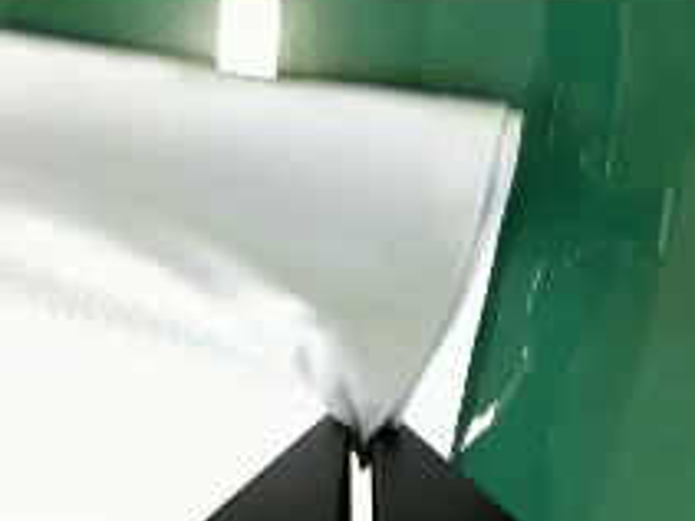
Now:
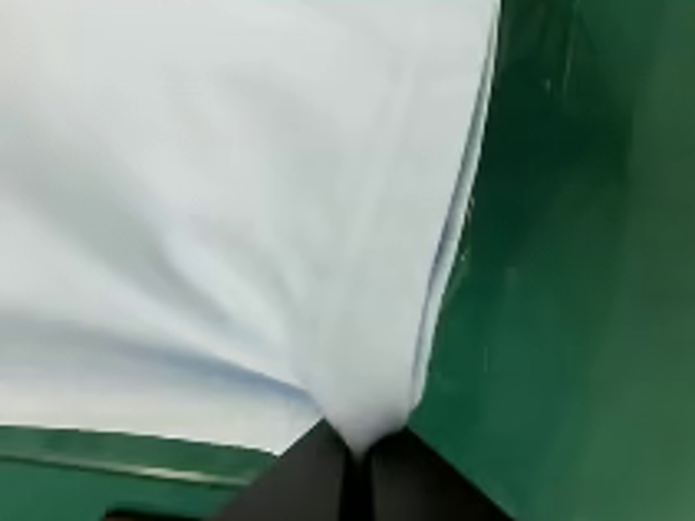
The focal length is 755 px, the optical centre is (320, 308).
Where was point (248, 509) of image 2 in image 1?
on the gripper
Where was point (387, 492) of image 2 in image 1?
on the gripper
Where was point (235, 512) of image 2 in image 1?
on the gripper
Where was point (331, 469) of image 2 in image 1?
on the gripper
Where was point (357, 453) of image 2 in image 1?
on the gripper
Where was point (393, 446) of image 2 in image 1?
on the gripper
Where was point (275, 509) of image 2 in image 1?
on the gripper
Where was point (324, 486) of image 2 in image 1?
on the gripper
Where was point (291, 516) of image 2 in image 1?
on the gripper
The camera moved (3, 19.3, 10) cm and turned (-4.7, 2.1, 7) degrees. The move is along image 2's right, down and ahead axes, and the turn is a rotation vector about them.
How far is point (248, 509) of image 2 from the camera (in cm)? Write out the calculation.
In image 1: it moves with the camera, so can't triangulate
Depth ~ 11.4 cm
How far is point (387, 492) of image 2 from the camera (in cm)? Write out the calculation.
In image 1: it moves with the camera, so can't triangulate
Depth ~ 12.3 cm
